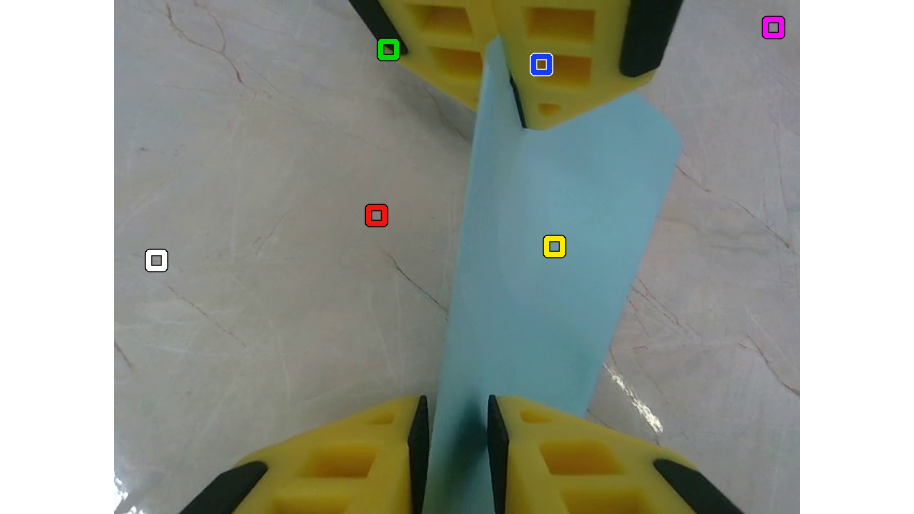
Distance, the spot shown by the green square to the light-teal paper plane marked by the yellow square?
7.3 centimetres.

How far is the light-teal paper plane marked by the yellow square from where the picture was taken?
12.8 centimetres.

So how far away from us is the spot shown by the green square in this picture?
8.2 centimetres.

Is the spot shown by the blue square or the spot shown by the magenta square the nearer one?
The spot shown by the blue square.

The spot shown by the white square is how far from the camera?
10.1 centimetres.

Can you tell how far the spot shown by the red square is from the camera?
11.9 centimetres.

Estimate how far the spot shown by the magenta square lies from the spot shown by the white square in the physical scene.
27.0 centimetres.

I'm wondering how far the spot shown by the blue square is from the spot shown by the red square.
6.1 centimetres.

